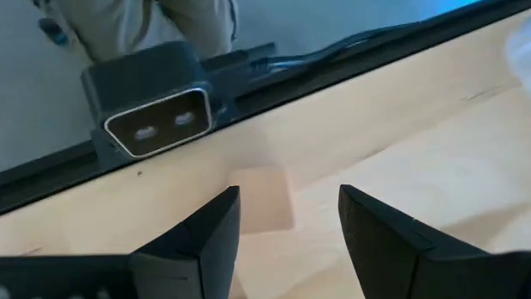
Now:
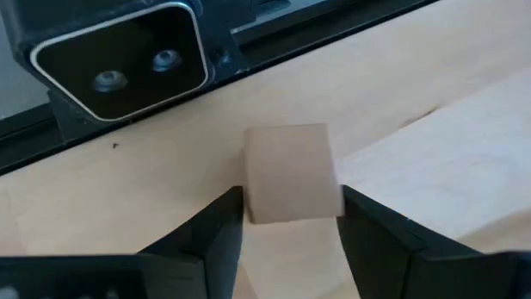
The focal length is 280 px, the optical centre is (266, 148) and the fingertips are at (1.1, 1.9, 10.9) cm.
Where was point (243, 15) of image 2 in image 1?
[239, 81]
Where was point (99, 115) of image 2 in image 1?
[133, 154]
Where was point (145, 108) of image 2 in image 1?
[164, 147]
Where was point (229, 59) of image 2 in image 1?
[226, 110]
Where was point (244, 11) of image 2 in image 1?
[241, 78]
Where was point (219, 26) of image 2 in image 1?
[221, 90]
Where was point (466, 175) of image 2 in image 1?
[398, 200]
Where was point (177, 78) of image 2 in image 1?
[189, 128]
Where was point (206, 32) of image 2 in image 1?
[212, 96]
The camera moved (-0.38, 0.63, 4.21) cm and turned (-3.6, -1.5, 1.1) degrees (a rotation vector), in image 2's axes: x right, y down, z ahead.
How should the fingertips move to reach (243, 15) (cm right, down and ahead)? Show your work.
Same point in image 1: (239, 81)
Lens distortion: small
Corrected for the turn = (239, 81) rotated by (3.6, 1.5, -1.1) degrees = (245, 63)
Shift in y = 63 - 15 = 48 px
Pixels from centre = 63 - 148 = -85 px
Depth = (focal length × move down - pixels from centre × move ahead) / shift = (280 × 0.63 - (-85) × 4.21) / 48 = (176.4 - (-357.85)) / 48 = 534.25 / 48 = 11.1 cm
Right of the camera = (x - centre x) × depth / focal length = (243 - 266) × 11.1 / 280 = -0.9 cm
Down from the camera = (y - centre y) × depth / focal length = (15 - 148) × 11.1 / 280 = -5.3 cm
Offset = (right, down, depth) - fingertips = (-0.9, -5.3, 11.1) - (1.1, 1.9, 10.9) = (-2.0, -7.2, 0.2) cm
Is that point where the fingertips would close? no
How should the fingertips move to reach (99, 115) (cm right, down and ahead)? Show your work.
Same point in image 1: (133, 154)
Lens distortion: small
Corrected for the turn = (133, 154) rotated by (3.6, 1.5, -1.1) degrees = (142, 139)
Shift in x = 142 - 99 = 43 px
Pixels from centre = 142 - 266 = -124 px
Depth = (focal length × move right - pixels from centre × move ahead) / shift = (280 × (-0.38) - (-124) × 4.21) / 43 = (-106.4 - (-522.04)) / 43 = 415.64 / 43 = 9.7 cm
Right of the camera = (x - centre x) × depth / focal length = (99 - 266) × 9.7 / 280 = -5.8 cm
Down from the camera = (y - centre y) × depth / focal length = (115 - 148) × 9.7 / 280 = -1.1 cm
Offset = (right, down, depth) - fingertips = (-5.8, -1.1, 9.7) - (1.1, 1.9, 10.9) = (-6.9, -3.0, -1.2) cm
Is that point where the fingertips would close? no
